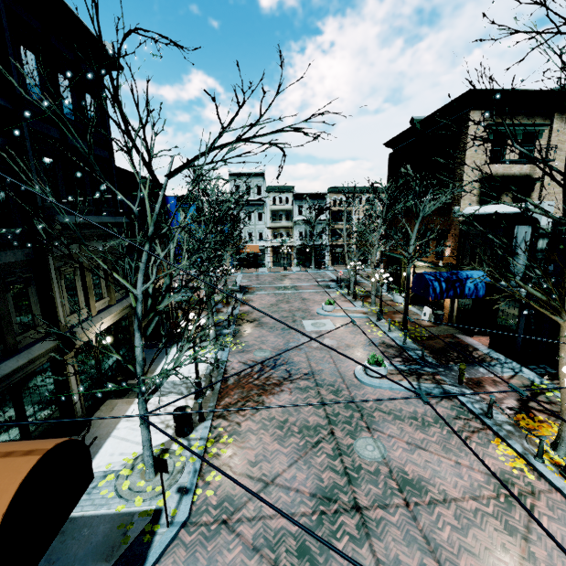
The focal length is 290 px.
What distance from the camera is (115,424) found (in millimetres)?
10702

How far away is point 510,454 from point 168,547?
10.1m

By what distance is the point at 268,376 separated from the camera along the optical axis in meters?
14.1

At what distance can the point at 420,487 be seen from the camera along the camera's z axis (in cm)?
806

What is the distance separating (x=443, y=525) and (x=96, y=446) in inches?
410

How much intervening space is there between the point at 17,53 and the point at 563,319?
1733cm

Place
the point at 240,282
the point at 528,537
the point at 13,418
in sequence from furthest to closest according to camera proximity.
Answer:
the point at 240,282
the point at 13,418
the point at 528,537

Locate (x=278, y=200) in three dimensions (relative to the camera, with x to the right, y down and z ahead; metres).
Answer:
(-0.68, -12.39, 44.13)

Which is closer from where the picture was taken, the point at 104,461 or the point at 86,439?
the point at 104,461

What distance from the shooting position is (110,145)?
13.1 metres

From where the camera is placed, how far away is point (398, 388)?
497 inches

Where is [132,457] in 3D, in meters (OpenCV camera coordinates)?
(-4.74, 5.48, 9.17)

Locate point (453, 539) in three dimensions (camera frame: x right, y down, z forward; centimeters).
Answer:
(395, 596, 673)

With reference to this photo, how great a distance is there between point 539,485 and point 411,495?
144 inches

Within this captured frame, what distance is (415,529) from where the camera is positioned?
6.97 m

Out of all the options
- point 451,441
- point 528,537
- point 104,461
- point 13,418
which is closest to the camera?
point 528,537

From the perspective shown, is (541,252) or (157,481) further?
(541,252)

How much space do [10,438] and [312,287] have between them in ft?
88.1

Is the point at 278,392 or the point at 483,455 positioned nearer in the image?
the point at 483,455

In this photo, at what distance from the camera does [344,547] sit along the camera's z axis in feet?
21.8

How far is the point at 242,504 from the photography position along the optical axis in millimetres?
7715

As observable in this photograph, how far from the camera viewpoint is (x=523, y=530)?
271 inches

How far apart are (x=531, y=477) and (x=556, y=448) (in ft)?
5.17
